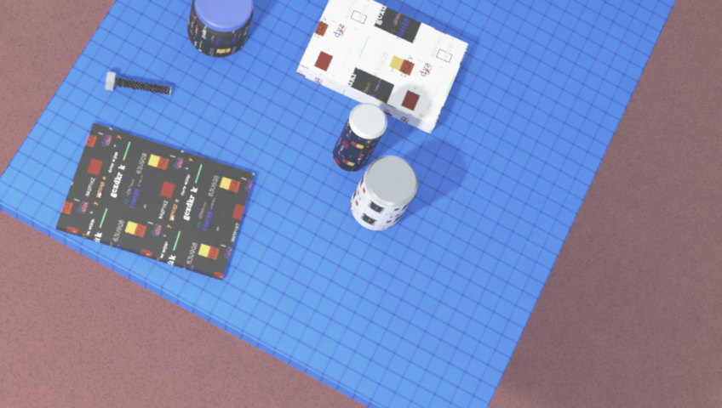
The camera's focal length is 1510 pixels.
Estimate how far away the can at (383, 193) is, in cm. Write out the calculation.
Actual span ≈ 7.0 cm
Endpoints: (361, 180), (406, 206)
Span in pixels = √((406 - 361)² + (206 - 180)²) = 52 px
Depth = focal length × actual span / span in pixels = 1510 × 7.0 / 52 = 203.3 cm
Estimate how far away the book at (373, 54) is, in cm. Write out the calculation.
Actual span ≈ 21.4 cm
Endpoints: (316, 28), (450, 89)
Span in pixels = √((450 - 316)² + (89 - 28)²) = 147 px
Depth = focal length × actual span / span in pixels = 1510 × 21.4 / 147 = 219.8 cm
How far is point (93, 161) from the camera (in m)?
2.07
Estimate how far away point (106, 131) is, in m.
2.09
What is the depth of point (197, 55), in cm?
217.3
